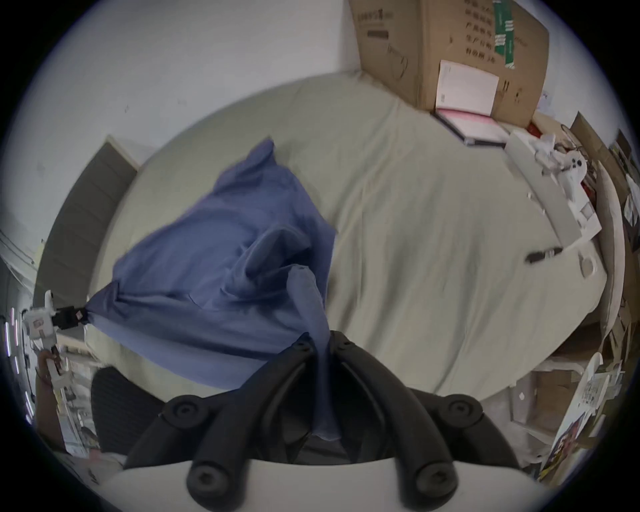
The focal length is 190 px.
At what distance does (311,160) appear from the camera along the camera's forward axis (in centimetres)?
32.9

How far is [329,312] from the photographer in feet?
0.700

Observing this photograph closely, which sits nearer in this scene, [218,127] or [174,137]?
[218,127]

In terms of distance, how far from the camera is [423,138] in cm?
30.8

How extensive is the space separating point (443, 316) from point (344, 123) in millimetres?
435

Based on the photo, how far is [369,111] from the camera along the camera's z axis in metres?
0.383

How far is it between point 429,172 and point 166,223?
58.0cm

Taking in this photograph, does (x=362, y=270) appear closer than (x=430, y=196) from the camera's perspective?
Yes

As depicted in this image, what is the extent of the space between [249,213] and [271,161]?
0.446 feet

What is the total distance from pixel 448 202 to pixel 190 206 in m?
0.508

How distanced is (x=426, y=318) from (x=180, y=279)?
0.364 meters

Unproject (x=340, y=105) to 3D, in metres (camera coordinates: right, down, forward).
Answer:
(0.058, -0.423, 0.421)

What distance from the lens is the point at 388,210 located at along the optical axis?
0.253 m

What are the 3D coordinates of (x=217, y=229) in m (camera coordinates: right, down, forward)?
(-0.168, -0.045, 0.281)

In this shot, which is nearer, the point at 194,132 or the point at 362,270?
the point at 362,270

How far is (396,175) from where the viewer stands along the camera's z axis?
27.7 centimetres

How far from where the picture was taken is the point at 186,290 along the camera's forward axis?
0.253m

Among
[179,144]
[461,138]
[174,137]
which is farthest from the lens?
[174,137]

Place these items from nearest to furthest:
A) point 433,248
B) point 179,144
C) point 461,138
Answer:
1. point 433,248
2. point 461,138
3. point 179,144

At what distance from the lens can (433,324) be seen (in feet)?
0.593

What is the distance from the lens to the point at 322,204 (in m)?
0.279

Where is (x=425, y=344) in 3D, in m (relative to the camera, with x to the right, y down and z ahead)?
(0.118, 0.098, 0.174)

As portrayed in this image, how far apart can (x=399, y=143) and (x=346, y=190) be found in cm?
16.9
